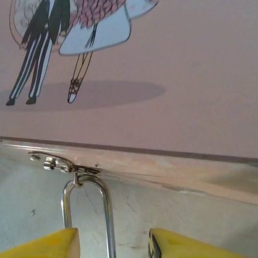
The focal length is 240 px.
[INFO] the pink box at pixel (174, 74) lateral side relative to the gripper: right
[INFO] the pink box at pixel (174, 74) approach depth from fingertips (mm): 6
